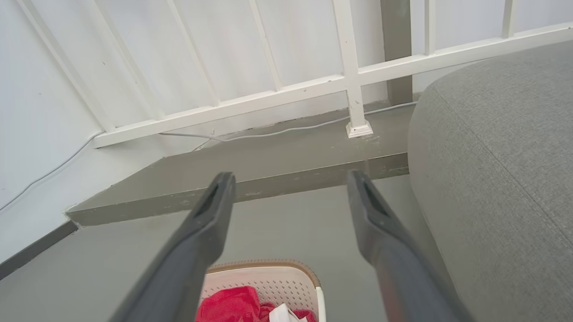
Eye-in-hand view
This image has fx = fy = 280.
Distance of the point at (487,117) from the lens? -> 338 millimeters.
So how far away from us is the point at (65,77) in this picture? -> 817 millimeters.
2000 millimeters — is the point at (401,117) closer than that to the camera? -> Yes.
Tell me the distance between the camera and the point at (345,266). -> 589 millimeters.
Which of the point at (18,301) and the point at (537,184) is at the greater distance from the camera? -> The point at (18,301).
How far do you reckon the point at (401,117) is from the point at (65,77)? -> 1036 millimeters.
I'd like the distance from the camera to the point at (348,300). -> 531 millimeters.
